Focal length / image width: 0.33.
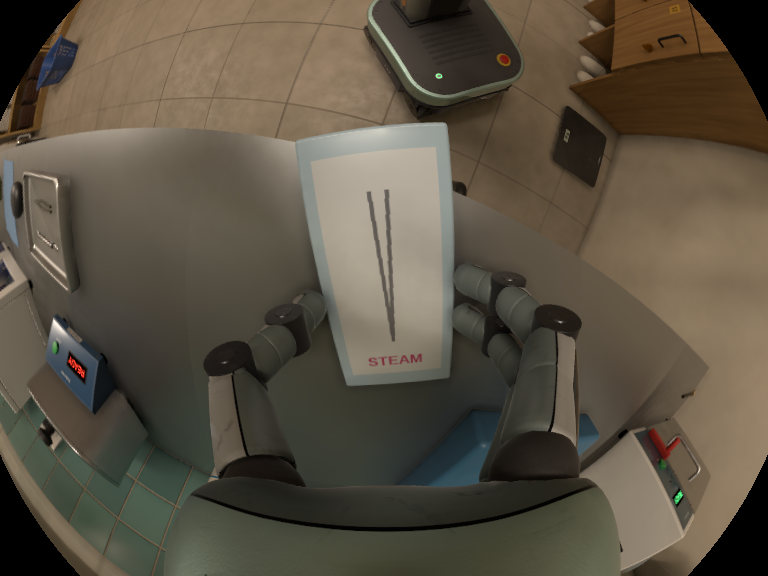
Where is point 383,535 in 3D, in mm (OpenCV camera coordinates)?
(0, 30, 20)

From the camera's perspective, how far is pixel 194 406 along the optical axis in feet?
0.644

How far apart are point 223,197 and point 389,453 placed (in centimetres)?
25.3

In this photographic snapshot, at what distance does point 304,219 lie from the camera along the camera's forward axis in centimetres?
11.8

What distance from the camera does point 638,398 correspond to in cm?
21.1

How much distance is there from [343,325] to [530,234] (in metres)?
0.115

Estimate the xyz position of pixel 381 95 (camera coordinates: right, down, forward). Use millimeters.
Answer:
(-9, -727, 760)

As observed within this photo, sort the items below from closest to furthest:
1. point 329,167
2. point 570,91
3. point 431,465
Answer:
point 329,167 < point 431,465 < point 570,91

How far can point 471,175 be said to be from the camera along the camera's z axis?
2.931ft

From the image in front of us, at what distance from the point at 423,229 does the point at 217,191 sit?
0.112m

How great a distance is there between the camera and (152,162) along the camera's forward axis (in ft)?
0.317

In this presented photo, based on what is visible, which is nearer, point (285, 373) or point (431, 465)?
point (285, 373)

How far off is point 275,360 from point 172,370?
0.190 m

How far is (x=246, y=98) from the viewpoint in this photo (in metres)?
0.733

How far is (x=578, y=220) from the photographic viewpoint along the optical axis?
946 millimetres

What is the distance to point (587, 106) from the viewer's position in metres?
0.690

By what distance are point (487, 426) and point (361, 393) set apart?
100mm

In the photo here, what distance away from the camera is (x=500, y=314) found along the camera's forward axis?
0.306ft

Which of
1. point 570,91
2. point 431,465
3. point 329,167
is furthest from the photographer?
point 570,91

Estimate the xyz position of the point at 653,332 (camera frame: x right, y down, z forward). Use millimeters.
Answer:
(288, 48, 155)

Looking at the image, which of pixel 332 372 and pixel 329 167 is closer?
pixel 329 167

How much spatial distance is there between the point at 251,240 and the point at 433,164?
100mm

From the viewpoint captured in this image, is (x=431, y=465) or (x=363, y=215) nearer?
(x=363, y=215)
